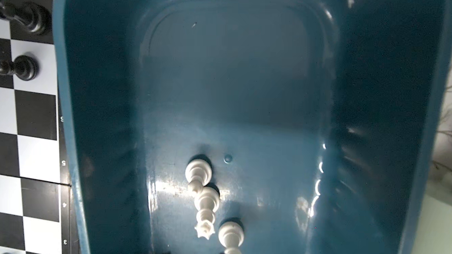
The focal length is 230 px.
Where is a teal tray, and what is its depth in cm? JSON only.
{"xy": [373, 114], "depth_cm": 12.2}
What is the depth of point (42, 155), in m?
0.172
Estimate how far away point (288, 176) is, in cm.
16.9
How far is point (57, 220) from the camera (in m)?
0.184
